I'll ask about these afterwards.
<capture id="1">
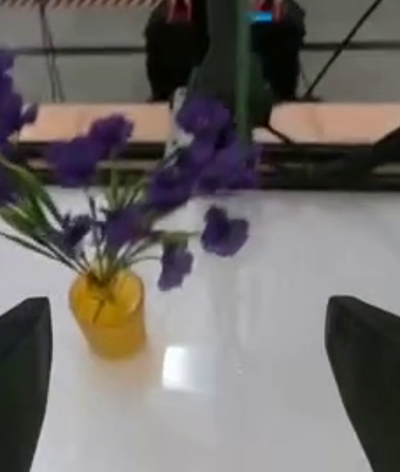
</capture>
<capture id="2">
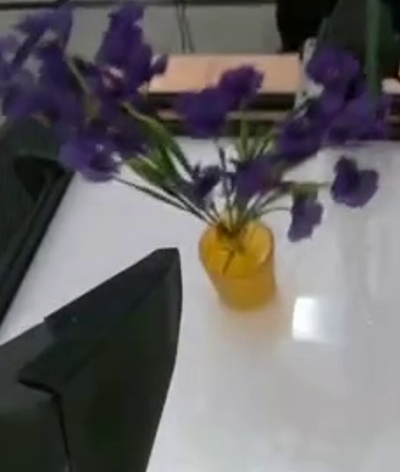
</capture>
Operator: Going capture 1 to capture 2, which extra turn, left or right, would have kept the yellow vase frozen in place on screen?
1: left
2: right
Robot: 2: right
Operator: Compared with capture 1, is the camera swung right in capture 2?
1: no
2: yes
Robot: 1: no
